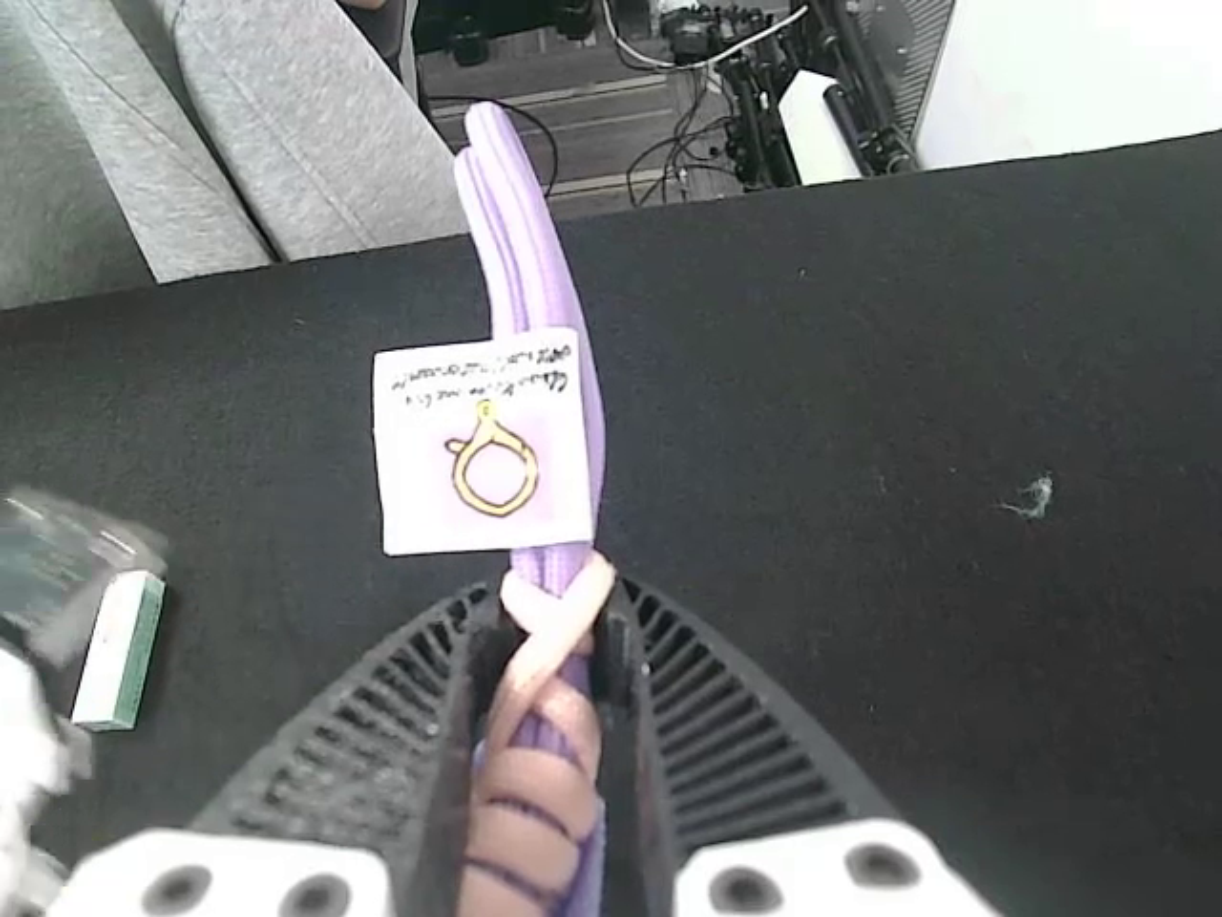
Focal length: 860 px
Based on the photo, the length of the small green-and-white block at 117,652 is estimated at 0.061 m.
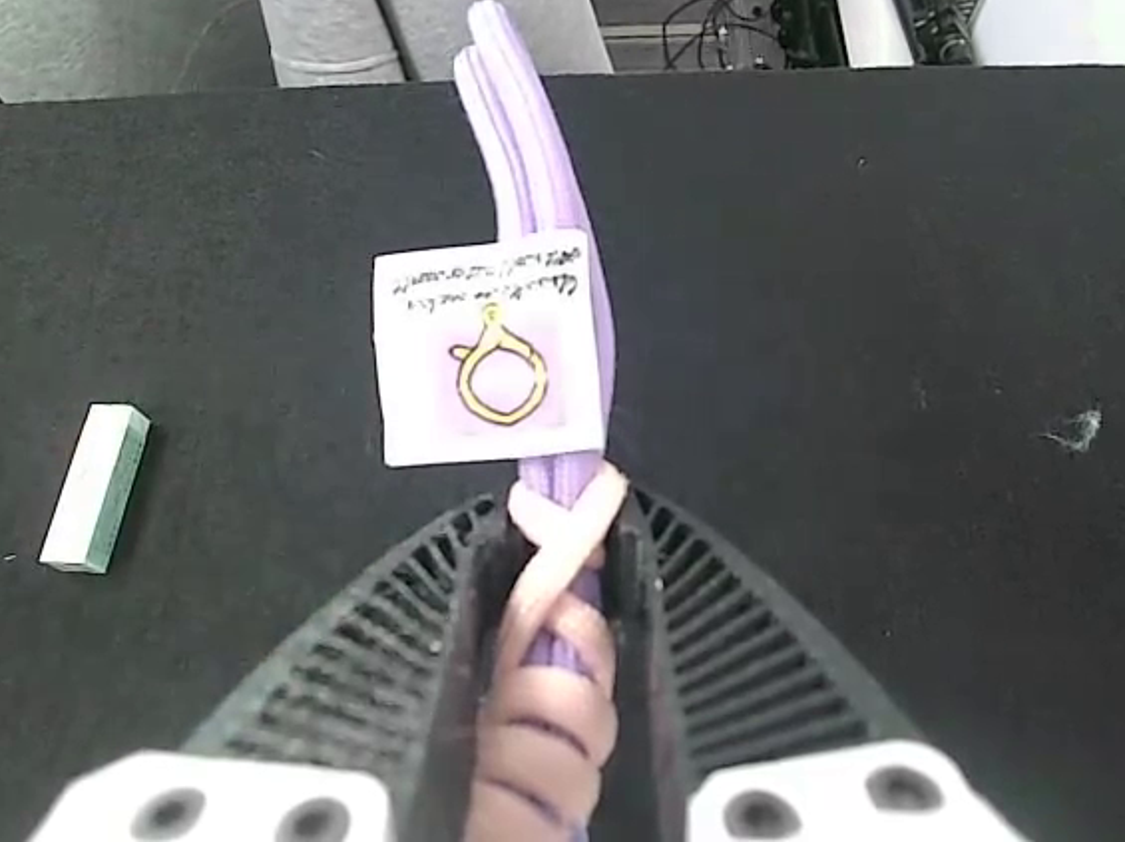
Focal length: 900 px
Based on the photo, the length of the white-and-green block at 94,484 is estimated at 0.063 m.
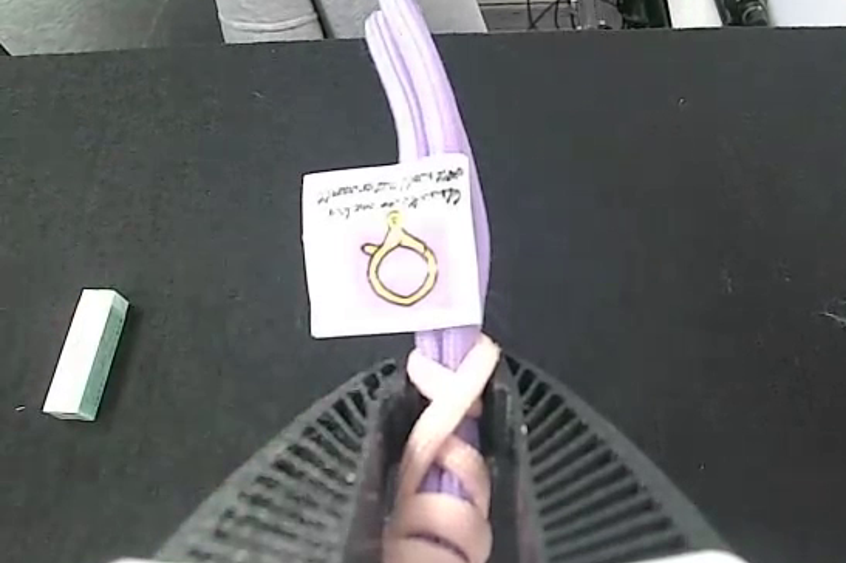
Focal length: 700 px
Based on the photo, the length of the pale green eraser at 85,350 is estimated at 0.062 m.
